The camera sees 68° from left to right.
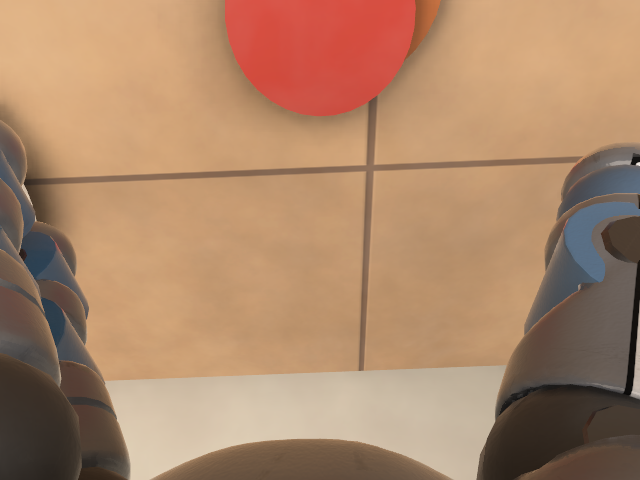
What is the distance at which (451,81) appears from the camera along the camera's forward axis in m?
0.252

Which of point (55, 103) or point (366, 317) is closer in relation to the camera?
point (55, 103)

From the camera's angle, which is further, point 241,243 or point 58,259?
point 241,243

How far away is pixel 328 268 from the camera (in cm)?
34.4

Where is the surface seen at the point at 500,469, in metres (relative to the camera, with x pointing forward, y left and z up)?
(0.058, -0.022, -0.028)

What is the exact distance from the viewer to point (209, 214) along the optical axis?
30.8 cm

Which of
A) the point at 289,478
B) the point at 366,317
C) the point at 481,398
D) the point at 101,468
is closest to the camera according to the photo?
the point at 289,478

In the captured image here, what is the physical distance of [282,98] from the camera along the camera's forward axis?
226 mm

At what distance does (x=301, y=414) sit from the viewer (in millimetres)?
638

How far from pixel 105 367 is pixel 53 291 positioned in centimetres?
36.1

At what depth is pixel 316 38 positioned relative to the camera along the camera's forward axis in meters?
0.207

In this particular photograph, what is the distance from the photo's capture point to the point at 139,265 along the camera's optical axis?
33.7 centimetres

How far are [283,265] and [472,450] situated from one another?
416 millimetres

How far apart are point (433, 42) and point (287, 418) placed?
20.92 inches

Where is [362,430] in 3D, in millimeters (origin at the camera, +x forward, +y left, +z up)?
(618, -56, -250)

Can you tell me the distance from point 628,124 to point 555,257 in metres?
0.244

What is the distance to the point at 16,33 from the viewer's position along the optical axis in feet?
0.756

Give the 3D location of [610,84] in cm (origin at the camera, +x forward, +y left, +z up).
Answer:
(25.5, -15.7, 8.4)

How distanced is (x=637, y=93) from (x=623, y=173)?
21.1 cm

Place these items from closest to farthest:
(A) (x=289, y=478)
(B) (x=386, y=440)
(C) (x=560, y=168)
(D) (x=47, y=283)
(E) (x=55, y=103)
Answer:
(A) (x=289, y=478)
(D) (x=47, y=283)
(E) (x=55, y=103)
(C) (x=560, y=168)
(B) (x=386, y=440)

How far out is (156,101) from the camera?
0.255 m

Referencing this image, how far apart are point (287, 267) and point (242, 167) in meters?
0.089
